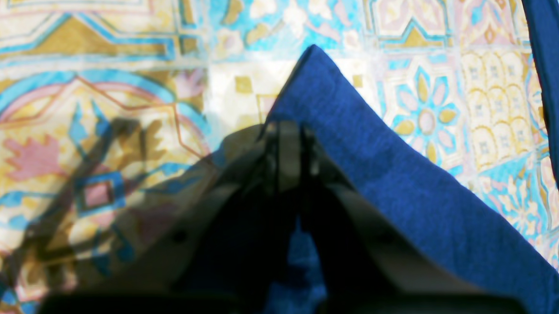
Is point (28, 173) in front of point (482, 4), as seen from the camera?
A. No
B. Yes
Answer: B.
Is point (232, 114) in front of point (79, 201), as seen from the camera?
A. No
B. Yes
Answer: A.
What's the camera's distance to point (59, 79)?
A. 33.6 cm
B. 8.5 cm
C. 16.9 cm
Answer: B.
